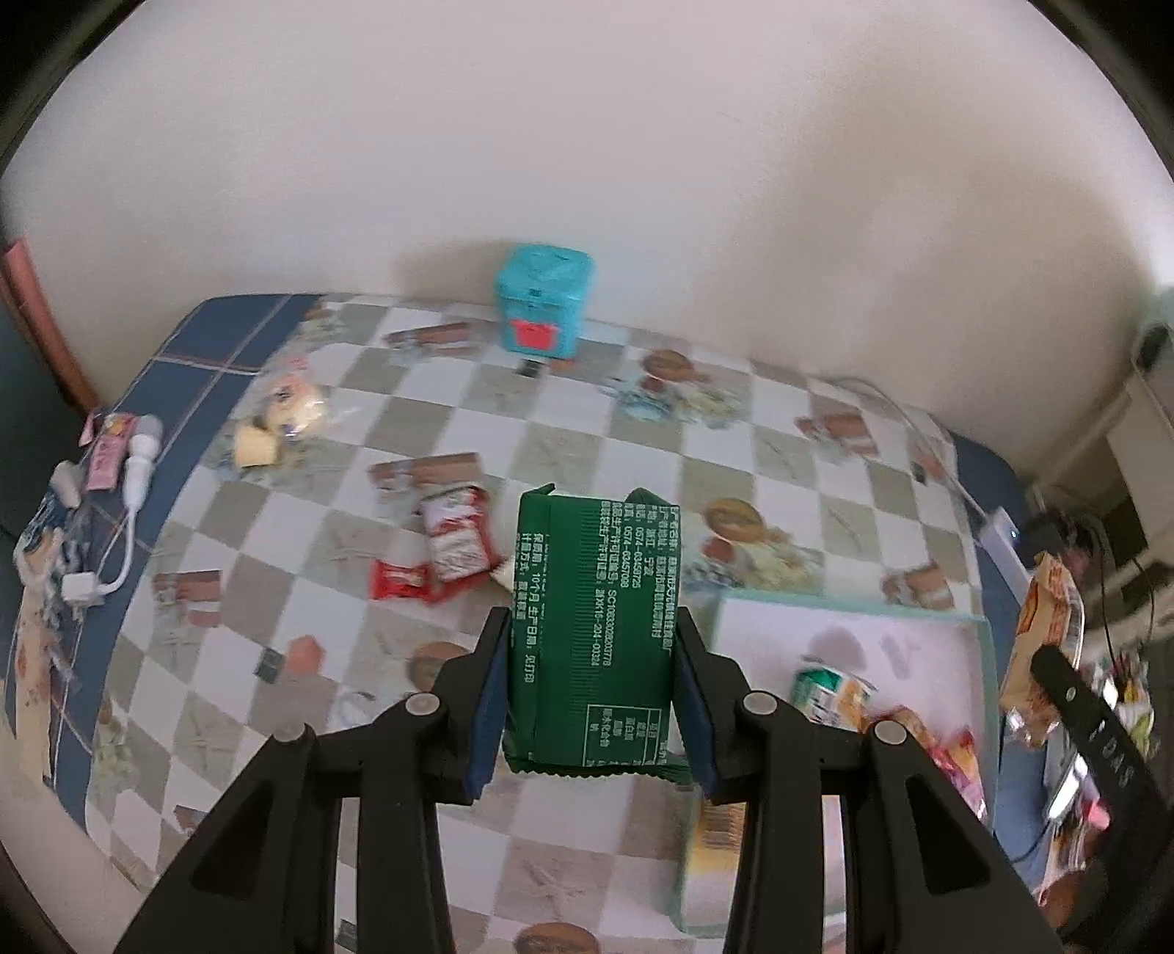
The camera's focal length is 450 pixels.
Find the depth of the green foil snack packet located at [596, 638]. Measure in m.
0.103 metres.
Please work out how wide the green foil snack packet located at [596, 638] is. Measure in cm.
3.9 centimetres.
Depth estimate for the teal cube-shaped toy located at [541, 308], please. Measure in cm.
35.8 centimetres.
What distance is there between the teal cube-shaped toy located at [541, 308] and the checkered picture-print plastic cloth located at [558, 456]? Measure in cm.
12.9 centimetres.
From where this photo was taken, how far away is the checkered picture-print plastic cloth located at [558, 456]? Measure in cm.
36.1 centimetres.
